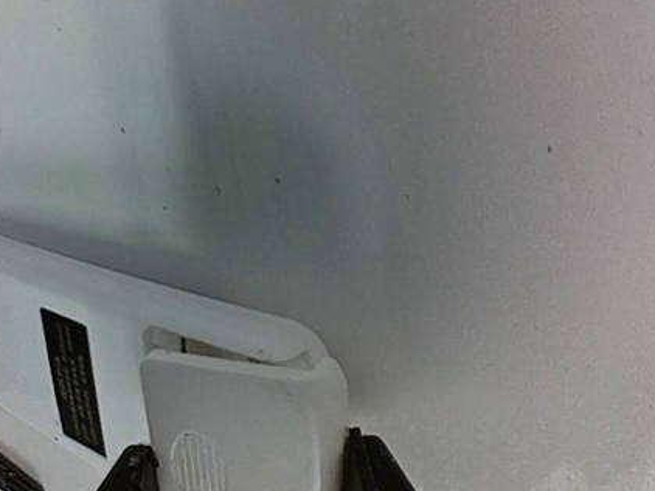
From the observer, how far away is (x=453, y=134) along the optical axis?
0.283 feet

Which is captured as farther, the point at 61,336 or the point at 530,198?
the point at 61,336

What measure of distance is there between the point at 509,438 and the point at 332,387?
3.8 cm

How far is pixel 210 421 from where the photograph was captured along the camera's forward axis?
0.086 meters

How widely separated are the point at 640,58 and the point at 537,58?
0.017 meters

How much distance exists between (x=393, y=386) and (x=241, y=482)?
0.114 feet

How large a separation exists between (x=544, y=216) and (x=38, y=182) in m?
0.123

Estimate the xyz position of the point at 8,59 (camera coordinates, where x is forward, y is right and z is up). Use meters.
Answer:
(0.123, -0.088, 0.051)

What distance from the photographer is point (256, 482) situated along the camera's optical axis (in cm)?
8.6

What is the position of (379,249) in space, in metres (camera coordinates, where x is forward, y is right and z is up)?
(0.097, 0.009, -0.001)

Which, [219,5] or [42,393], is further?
[42,393]

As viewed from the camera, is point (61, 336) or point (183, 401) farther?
point (61, 336)

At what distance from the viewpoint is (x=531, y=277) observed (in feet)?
0.287

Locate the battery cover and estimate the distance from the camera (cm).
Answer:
[232, 443], 8.5 cm

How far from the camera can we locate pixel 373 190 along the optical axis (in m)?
0.094

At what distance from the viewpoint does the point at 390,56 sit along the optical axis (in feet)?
0.285

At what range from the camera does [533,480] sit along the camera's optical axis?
0.096m

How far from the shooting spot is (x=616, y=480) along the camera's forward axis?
0.089 meters
